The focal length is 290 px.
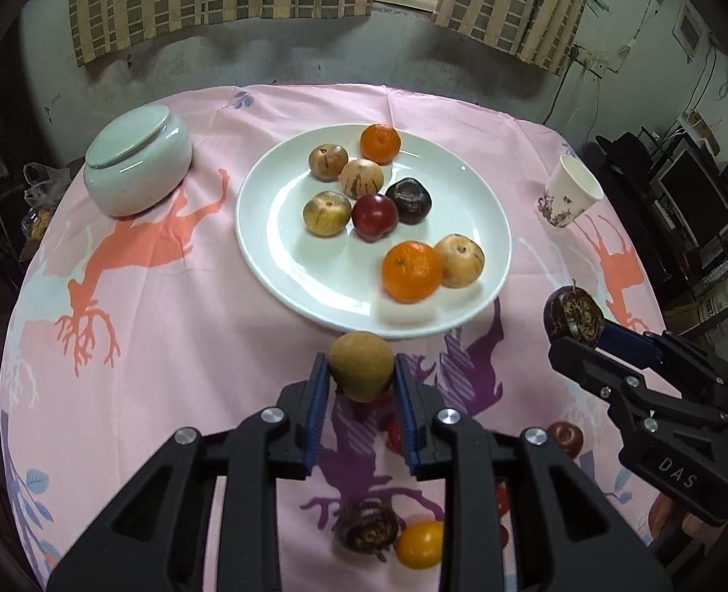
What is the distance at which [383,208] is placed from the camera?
0.763 ft

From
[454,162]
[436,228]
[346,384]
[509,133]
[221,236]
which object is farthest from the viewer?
[509,133]

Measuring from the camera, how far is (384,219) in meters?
0.234

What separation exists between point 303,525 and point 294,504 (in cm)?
1.8

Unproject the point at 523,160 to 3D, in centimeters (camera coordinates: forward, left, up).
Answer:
(36.5, -24.7, 20.7)

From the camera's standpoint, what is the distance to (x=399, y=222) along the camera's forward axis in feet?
0.893

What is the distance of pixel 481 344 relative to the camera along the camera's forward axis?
0.761 ft

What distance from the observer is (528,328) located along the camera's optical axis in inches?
9.68

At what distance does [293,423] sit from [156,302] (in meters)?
0.199

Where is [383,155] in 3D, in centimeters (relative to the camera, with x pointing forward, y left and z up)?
(29.2, -2.2, 15.3)

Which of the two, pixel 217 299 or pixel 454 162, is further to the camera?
pixel 454 162

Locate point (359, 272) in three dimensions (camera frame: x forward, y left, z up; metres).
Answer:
(0.241, 0.004, 0.019)

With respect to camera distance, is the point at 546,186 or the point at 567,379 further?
the point at 546,186

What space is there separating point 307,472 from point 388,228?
0.673ft

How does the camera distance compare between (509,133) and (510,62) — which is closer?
(509,133)

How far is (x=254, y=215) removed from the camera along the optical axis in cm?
23.4

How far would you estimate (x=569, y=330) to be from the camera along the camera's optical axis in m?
0.116

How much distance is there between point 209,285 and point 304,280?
80 millimetres

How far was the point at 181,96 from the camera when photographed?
1.084ft

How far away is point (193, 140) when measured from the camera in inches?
11.22

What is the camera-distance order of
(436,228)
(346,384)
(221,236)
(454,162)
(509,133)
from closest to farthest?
(346,384) < (221,236) < (436,228) < (454,162) < (509,133)

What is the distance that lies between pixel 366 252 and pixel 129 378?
0.756 feet

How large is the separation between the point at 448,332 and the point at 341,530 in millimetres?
173
